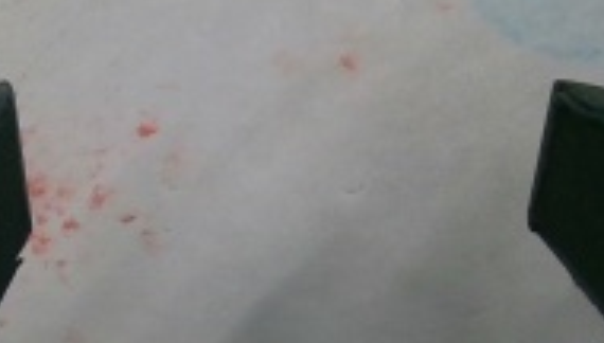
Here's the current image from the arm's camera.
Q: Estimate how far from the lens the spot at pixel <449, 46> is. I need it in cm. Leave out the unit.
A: 14.4
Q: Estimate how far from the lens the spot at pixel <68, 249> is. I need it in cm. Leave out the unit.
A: 13.9
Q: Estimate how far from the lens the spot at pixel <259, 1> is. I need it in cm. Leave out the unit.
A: 16.1
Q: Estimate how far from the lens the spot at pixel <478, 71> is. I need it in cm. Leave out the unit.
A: 14.0
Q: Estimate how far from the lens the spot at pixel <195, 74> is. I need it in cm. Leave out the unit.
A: 15.4
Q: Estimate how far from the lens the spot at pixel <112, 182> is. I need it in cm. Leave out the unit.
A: 14.5
